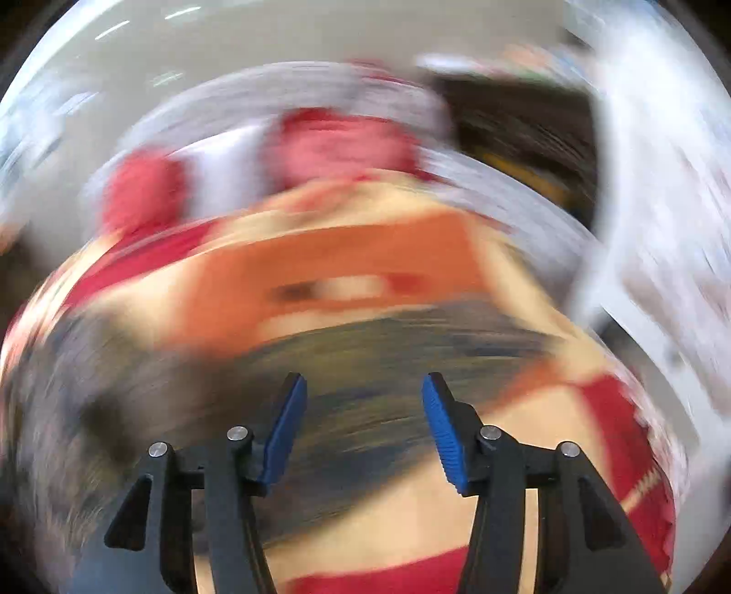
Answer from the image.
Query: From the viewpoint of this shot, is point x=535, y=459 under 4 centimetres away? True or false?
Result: False.
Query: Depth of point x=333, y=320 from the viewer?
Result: 24.0 centimetres or so.
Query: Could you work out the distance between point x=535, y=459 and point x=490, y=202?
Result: Best guess: 54.5 centimetres.
